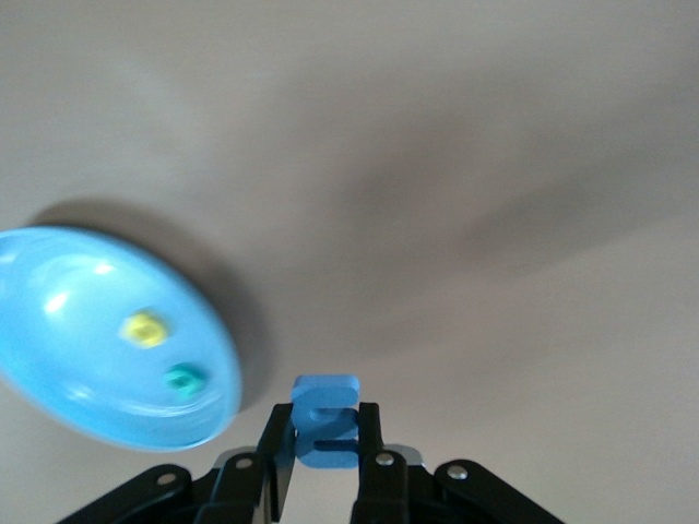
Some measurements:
Prompt: the depth at the blue plate at <67, 360>?
A: 33 cm
B: 17 cm
Response: A: 33 cm

Prompt: How far away does the surface at <589, 392> sit from the point where this was shot?
A: 12 cm
B: 115 cm
C: 54 cm
D: 26 cm
Response: D: 26 cm

Prompt: Assess if the surface at <679, 60> is at a larger distance from the camera than the surface at <531, 302>.
A: Yes
B: No
Response: B: No

Prompt: What's the camera depth reading for the surface at <397, 272>?
A: 24 cm
B: 12 cm
Response: A: 24 cm

Prompt: Estimate depth: the surface at <566, 276>.
A: 43 cm
B: 11 cm
C: 6 cm
D: 22 cm
Response: D: 22 cm

Prompt: dist the surface at <566, 276> to the surface at <33, 376>?
A: 39 cm
B: 18 cm
C: 84 cm
Response: A: 39 cm

